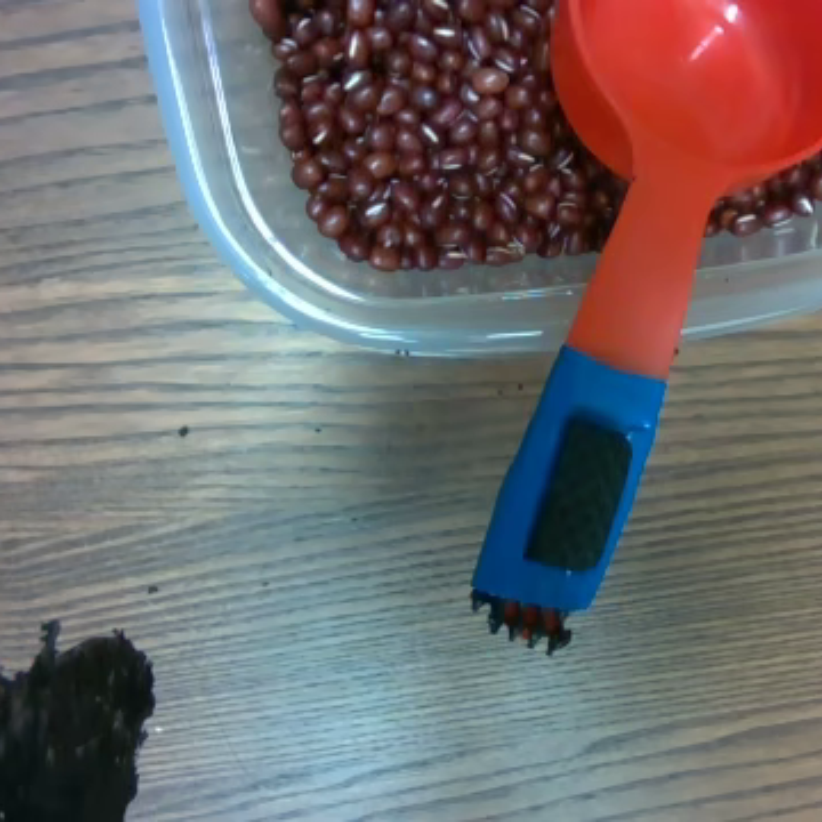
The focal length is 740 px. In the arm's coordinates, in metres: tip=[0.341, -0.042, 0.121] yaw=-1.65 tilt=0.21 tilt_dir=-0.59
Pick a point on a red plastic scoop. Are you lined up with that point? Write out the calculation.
Red plastic scoop: pixel (713, 87)
Where the gripper would land: (494, 554)
Error right in the image ≈ 0.045 m
Error up in the image ≈ 0.083 m
Image right, in the arm's axes = (cos(yaw), sin(yaw)) = (cos(-1.65), sin(-1.65)) = (-0.079, -0.997)
Image up, in the arm's axes = (-sin(yaw), cos(yaw)) = (0.997, -0.079)
Move = error right × image right + error up × image up = 0.045 × (-0.079, -0.997) + 0.083 × (0.997, -0.079) = (0.079, -0.051) m
Goal = tip + move = (0.341, -0.042) + (0.079, -0.051) = (0.420, -0.093) m
Distance to move = √(0.079² + (-0.051)²) = 0.094 m
Lined up (within 0.02 m)? 0.094 ≥ 0.02, so no
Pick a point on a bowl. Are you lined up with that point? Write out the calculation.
Bowl: pixel (494, 309)
Where the gripper would land: (494, 554)
Error right in the image ≈ 0.002 m
Error up in the image ≈ 0.041 m
Image right, in the arm's axes = (cos(yaw), sin(yaw)) = (cos(-1.65), sin(-1.65)) = (-0.079, -0.997)
Image up, in the arm's axes = (-sin(yaw), cos(yaw)) = (0.997, -0.079)
Move = error right × image right + error up × image up = 0.002 × (-0.079, -0.997) + 0.041 × (0.997, -0.079) = (0.041, -0.005) m
Goal = tip + move = (0.341, -0.042) + (0.041, -0.005) = (0.382, -0.047) m
Distance to move = √(0.041² + (-0.005)²) = 0.041 m
Lined up (within 0.02 m)? 0.041 ≥ 0.02, so no
